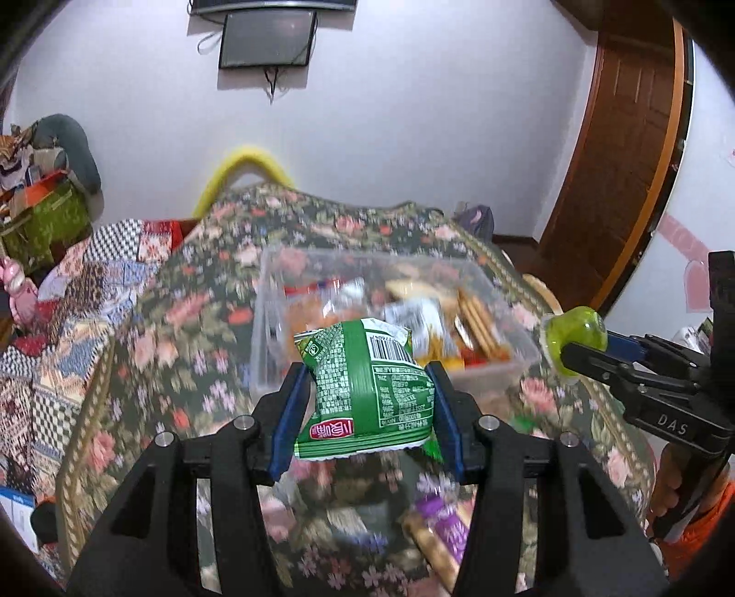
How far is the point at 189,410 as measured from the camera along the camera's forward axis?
196 mm

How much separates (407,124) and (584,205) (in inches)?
54.56

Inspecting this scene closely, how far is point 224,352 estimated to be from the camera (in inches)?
9.91

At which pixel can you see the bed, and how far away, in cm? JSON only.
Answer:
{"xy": [183, 321], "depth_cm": 27.3}

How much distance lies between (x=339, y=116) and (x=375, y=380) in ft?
4.516

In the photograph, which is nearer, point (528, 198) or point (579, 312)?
point (579, 312)

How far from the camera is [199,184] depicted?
113.0 cm

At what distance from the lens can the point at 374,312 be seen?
0.749 feet

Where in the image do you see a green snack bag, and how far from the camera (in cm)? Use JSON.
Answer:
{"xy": [364, 390], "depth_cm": 9.6}

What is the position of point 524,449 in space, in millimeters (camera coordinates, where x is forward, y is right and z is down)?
(62, 44, 43)

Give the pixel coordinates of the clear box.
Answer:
(267, 321)

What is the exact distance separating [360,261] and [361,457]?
7.66 inches

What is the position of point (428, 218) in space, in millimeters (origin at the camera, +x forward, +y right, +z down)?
(636, 141, -184)

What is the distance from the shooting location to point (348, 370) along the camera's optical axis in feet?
0.336

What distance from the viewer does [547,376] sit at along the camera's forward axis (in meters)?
0.303

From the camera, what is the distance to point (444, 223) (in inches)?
24.56

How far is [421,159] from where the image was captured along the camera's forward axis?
1.413m

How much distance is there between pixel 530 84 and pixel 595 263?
1270 mm

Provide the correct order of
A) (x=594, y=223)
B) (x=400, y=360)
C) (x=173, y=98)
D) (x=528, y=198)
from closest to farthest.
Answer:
(x=400, y=360) < (x=173, y=98) < (x=594, y=223) < (x=528, y=198)

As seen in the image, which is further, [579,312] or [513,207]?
[513,207]
